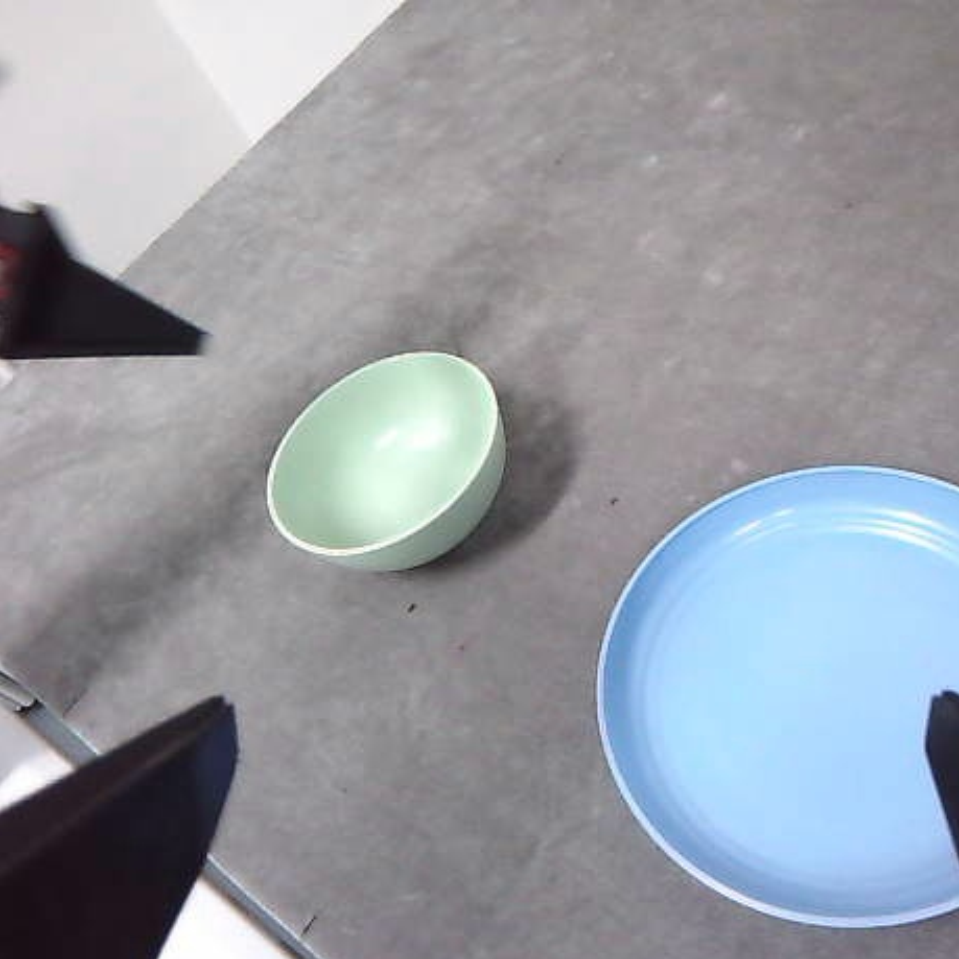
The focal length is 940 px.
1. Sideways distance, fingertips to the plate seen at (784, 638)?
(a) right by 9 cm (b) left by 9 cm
(a)
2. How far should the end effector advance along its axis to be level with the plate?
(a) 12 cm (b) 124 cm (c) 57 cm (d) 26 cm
(d)
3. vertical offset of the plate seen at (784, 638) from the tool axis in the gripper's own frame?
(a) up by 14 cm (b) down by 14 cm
(b)
